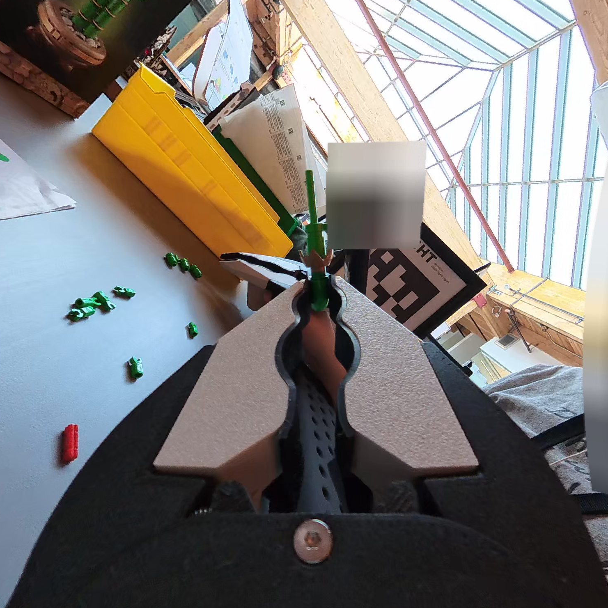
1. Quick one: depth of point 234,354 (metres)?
0.093 m.
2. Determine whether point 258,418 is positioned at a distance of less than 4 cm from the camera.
No.
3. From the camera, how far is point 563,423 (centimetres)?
25.8 cm.
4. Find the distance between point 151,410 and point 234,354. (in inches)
1.0 in.
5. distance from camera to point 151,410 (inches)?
3.0 in.
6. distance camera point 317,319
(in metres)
0.426 m.
